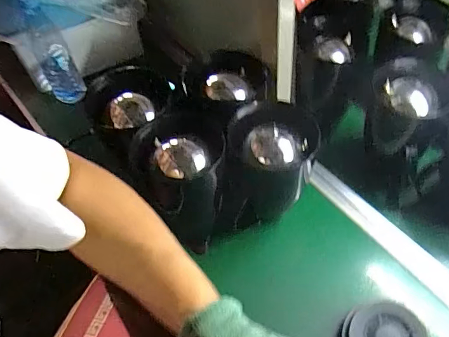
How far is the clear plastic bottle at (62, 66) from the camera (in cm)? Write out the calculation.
Edges: (40, 31), (75, 104)
Real span: about 16.5 cm
Span in the image = sqrt((75 - 40)^2 + (104 - 31)^2) = 81 px
Focal length: about 410 px
Distance = focal length * real span / span in the image = 410 * 16.5 / 81 = 83.5 cm
